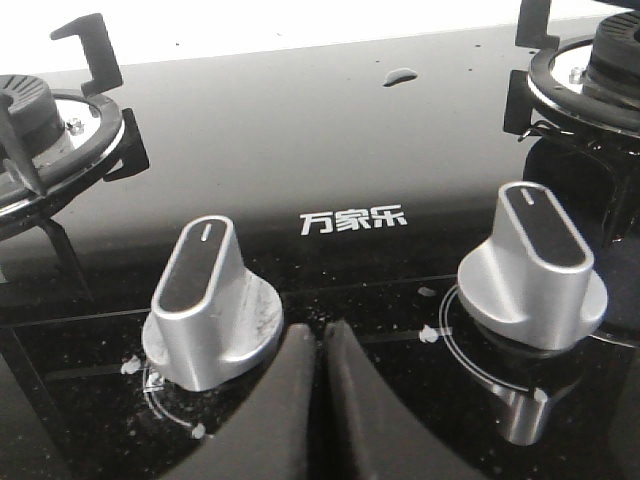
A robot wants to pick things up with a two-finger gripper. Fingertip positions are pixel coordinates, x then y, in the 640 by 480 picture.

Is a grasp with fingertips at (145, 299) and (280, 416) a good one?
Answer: Yes

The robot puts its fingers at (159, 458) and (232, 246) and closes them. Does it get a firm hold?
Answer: Yes

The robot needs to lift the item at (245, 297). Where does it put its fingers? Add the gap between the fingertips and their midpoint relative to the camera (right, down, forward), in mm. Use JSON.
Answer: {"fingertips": [[145, 309], [294, 379]], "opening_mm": 63, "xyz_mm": [-34, 39, 159]}

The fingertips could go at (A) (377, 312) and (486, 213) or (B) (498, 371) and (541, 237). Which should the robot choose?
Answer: B

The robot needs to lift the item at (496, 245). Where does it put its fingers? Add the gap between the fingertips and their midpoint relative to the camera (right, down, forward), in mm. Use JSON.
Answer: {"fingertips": [[463, 231], [627, 382]], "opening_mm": 77, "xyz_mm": [70, 24, 165]}

